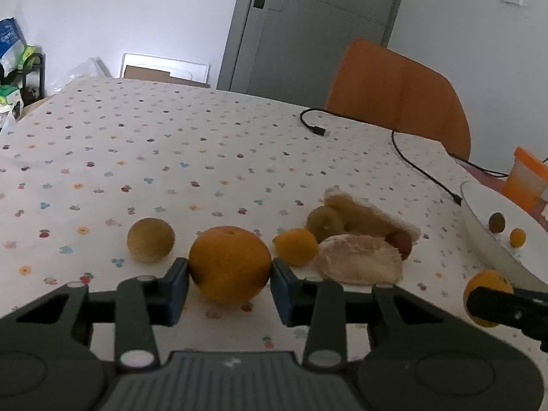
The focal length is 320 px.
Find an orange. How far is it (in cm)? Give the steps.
Position in the image: (229, 258)
Opposite edges: (229, 226), (229, 303)
Size in the image = 303 - 226 = 77 px
True size: about 3.7 cm
Depth = focal length * true size / size in the image = 320 * 3.7 / 77 = 15.4 cm
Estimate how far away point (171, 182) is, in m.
0.256
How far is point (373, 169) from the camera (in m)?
0.373
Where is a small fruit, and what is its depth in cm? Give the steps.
Position in the image: (295, 246)
Opposite edges: (290, 229), (303, 266)
Size in the image = sqrt((303 - 290)^2 + (266 - 229)^2) = 39 px
True size: about 2.5 cm
Depth = focal length * true size / size in the image = 320 * 2.5 / 39 = 20.5 cm
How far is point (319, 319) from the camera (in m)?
0.078
